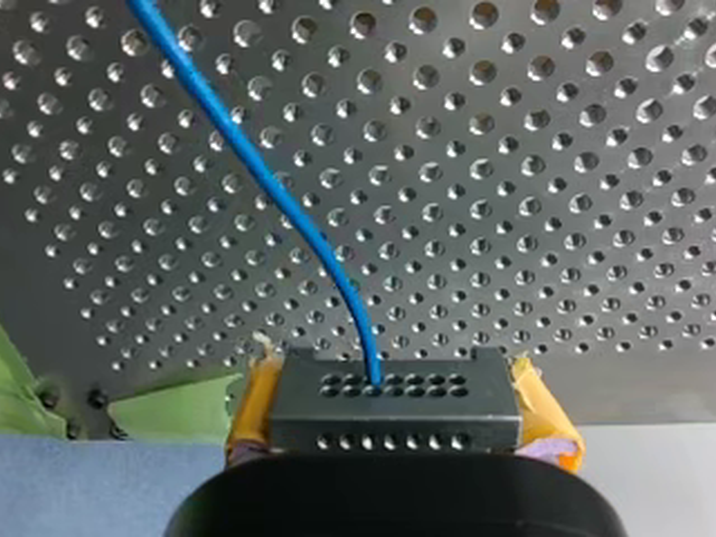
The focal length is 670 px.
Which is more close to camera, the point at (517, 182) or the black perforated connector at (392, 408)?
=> The closer one is the black perforated connector at (392, 408).
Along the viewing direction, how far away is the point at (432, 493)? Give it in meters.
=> Looks like 0.085 meters.
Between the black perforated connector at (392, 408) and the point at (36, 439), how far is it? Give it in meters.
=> About 0.398 meters.
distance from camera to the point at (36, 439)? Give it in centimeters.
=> I'd say 44.3 centimeters.
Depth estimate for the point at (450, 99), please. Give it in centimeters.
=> About 25.3 centimeters.
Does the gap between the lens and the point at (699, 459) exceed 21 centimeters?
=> Yes.
